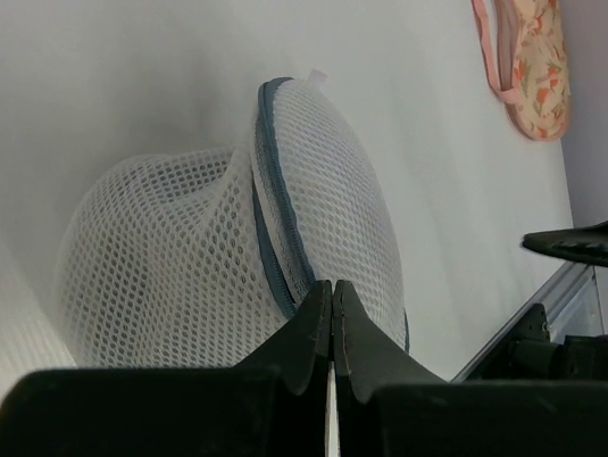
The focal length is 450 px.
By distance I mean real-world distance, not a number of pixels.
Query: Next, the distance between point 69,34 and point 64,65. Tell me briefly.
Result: 0.019 m or so.
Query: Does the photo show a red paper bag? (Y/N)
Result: N
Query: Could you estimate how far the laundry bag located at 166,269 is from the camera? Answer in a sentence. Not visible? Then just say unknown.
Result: It's about 0.193 m away.
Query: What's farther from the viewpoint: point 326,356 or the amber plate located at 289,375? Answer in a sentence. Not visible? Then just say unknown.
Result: unknown
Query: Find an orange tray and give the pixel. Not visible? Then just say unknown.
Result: unknown
